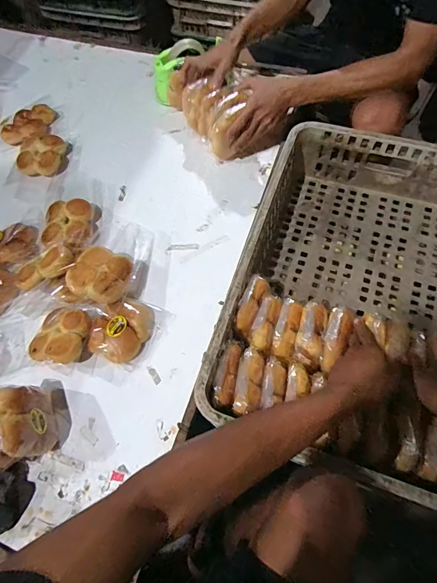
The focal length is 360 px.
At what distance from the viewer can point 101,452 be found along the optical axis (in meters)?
0.593

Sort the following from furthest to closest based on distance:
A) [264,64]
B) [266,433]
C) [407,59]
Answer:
[264,64], [407,59], [266,433]

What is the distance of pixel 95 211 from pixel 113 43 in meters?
0.718

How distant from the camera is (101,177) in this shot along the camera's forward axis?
31.90 inches

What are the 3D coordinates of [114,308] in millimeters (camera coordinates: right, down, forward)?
(-185, 30, 633)

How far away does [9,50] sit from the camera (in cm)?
96.0

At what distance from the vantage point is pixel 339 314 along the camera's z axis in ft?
1.887

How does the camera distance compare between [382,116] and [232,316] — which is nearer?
[232,316]

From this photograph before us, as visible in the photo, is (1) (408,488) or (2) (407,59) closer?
(1) (408,488)

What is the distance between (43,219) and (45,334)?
0.869 ft

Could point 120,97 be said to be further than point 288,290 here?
Yes

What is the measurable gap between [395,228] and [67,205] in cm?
69.4

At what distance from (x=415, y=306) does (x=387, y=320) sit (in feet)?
0.539

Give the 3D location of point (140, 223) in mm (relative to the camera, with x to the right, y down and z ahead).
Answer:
(-168, -147, 766)

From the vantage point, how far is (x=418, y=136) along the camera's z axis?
44.75 inches

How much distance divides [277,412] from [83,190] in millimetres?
655

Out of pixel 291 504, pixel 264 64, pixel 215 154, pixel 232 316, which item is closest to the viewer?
pixel 291 504

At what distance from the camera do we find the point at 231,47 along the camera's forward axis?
0.773 m

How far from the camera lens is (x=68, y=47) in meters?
0.957

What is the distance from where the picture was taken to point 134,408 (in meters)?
0.618

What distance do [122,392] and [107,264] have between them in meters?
0.230

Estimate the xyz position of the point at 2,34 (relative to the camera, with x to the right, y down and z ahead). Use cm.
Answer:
(-58.8, -70.0, 95.3)

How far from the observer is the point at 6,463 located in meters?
0.523
